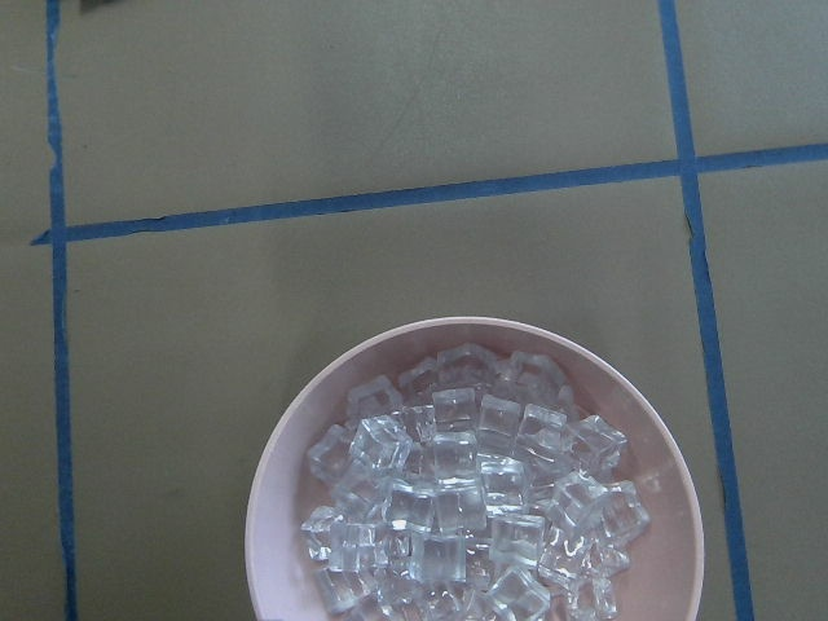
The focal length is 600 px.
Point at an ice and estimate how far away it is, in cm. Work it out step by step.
Position in the image: (324, 518)
Endpoints: (309, 553), (328, 508)
Size in pixels = sqrt((328 - 309)**2 + (553 - 508)**2) = 49 px
True size ~ 2.5 cm
Depth = focal length * true size / size in pixels = 600 * 2.5 / 49 = 30.6 cm
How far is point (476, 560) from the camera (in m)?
0.306
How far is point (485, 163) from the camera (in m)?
0.377
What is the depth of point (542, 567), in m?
0.305
